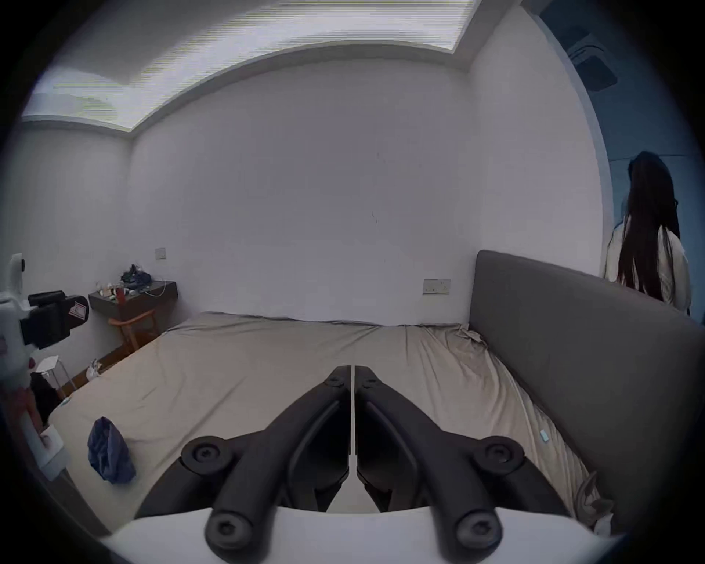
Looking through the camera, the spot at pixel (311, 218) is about 1172 mm away.
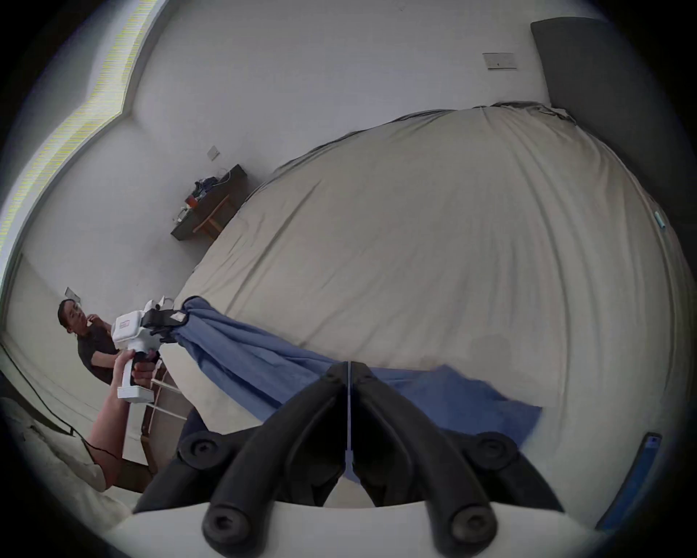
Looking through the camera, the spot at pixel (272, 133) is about 1172 mm away.
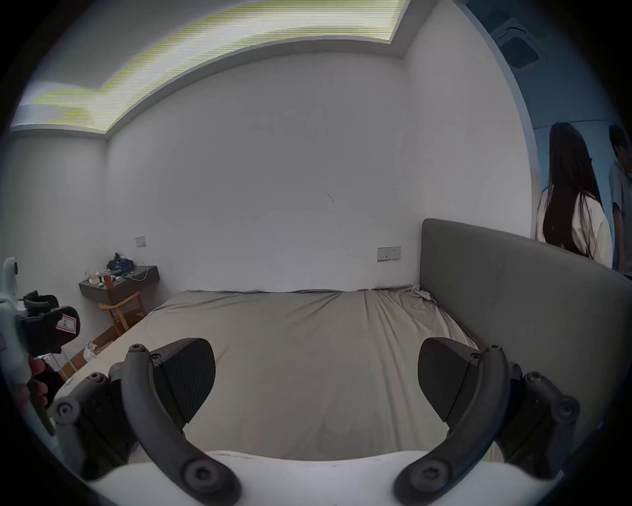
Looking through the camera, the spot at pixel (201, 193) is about 1172 mm away.
